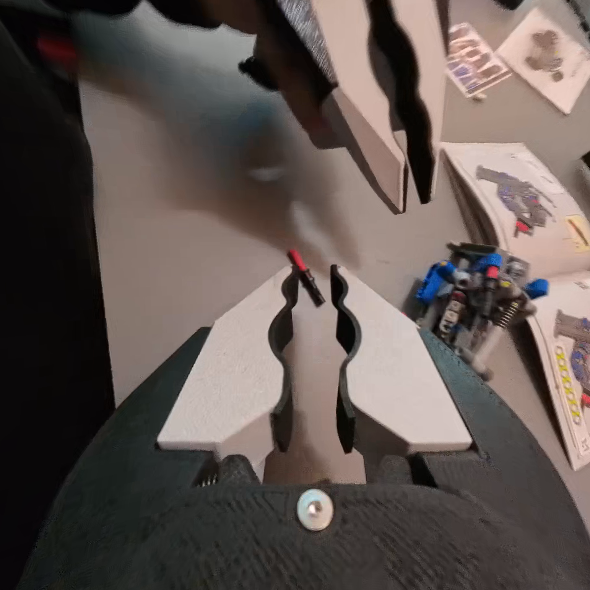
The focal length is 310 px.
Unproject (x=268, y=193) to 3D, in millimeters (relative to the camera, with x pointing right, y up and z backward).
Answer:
(-17, 69, -213)

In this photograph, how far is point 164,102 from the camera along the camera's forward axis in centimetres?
21.7

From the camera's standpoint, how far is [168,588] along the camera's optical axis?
4.3 centimetres

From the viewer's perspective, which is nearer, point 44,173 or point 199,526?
point 199,526

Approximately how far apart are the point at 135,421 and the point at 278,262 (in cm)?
14.1

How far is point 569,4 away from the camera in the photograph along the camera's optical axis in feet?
1.343

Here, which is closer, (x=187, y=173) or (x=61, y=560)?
(x=61, y=560)

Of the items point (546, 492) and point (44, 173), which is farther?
point (44, 173)

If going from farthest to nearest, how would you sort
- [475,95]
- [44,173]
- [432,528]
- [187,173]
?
[475,95] → [187,173] → [44,173] → [432,528]

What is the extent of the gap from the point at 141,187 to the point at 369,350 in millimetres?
178

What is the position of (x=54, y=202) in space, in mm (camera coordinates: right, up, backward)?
(-117, 45, -160)

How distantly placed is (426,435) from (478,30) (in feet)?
1.494

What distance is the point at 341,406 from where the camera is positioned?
17.5 cm

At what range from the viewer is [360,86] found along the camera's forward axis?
12.9 centimetres

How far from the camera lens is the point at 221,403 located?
72 mm

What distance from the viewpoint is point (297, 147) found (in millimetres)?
230

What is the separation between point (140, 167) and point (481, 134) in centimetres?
29.4

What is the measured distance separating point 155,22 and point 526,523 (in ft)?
1.097

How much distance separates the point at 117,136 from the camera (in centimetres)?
20.2

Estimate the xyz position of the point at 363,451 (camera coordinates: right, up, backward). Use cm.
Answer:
(1.7, -3.8, -7.4)

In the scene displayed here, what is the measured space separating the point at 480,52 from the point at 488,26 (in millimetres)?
55

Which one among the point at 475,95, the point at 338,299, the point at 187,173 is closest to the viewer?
the point at 338,299

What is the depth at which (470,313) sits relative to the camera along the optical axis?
0.591 ft
